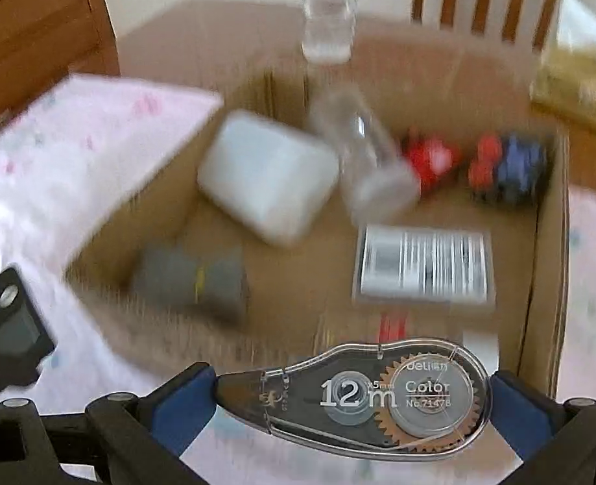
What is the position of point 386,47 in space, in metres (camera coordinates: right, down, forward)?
(0.107, -0.248, 0.570)

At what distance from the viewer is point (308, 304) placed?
0.971 feet

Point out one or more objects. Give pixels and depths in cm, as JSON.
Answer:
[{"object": "tape dispenser", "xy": [369, 400], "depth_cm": 12.7}]

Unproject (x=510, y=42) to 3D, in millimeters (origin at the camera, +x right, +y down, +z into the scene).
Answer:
(532, -523, 1083)

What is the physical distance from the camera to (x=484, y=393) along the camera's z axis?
0.12m

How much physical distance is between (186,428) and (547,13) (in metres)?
1.24

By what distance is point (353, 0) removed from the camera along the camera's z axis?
19.79 inches

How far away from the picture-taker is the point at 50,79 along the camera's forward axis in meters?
0.62

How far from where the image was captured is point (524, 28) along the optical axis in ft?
3.46

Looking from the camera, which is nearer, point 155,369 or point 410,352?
point 410,352

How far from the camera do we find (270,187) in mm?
298

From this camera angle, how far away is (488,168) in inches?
13.12

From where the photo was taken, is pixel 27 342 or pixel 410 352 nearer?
pixel 410 352

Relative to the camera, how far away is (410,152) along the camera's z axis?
0.35 m

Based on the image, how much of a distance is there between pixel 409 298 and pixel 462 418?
0.16 m

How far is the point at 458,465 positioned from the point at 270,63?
0.48 metres

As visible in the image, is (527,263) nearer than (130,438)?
No

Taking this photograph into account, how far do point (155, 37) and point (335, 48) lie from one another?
0.28 m
